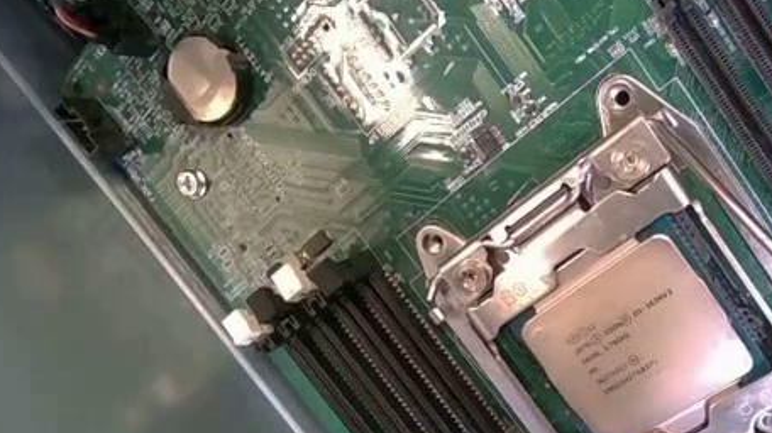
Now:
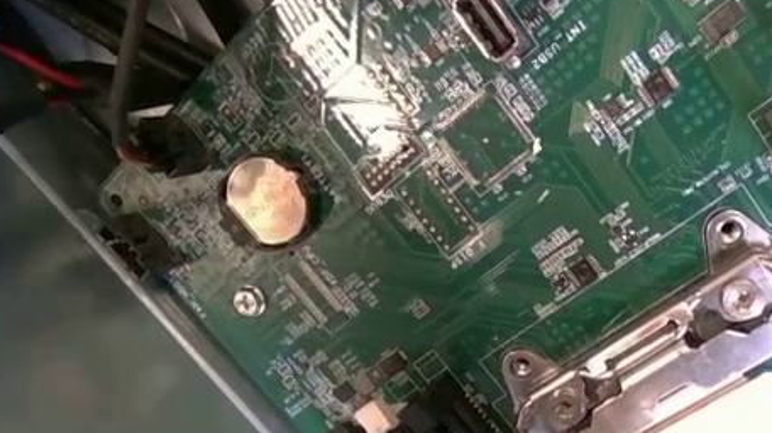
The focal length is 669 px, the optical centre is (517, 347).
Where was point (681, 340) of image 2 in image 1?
[575, 204]
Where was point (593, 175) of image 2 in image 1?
[493, 46]
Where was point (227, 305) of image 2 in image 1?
[172, 187]
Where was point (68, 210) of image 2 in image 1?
[31, 92]
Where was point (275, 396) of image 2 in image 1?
[216, 279]
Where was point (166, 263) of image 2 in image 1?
[119, 145]
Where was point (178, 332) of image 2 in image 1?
[127, 211]
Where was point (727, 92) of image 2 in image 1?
out of view
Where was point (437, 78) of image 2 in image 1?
out of view
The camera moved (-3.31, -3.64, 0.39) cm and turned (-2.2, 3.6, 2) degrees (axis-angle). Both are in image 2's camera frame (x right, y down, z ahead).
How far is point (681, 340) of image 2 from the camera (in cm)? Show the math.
Match in image 1: (575, 204)
Lens distortion: small
Without the rotation = (575, 204) rotated by (2.2, -3.6, -2) degrees = (528, 176)
Shift in y = 176 - 340 = -164 px
Pixels from centre = 176 - 347 = -171 px
Depth = (focal length · move down - pixels from centre · move ahead) / shift = (669 · (-3.64) - (-171) · 0.39) / (-164) = (-2435.16 - (-66.69)) / (-164) = -2368.47 / (-164) = 14.4 cm
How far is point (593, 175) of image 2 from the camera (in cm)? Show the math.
Match in image 1: (493, 46)
Lens distortion: small
Without the rotation = (493, 46) rotated by (2.2, -3.6, -2) degrees = (439, 15)
Shift in y = 15 - 175 = -160 px
Pixels from centre = 15 - 347 = -332 px
Depth = (focal length · move down - pixels from centre · move ahead) / shift = (669 · (-3.64) - (-332) · 0.39) / (-160) = (-2435.16 - (-129.48)) / (-160) = -2305.68 / (-160) = 14.4 cm
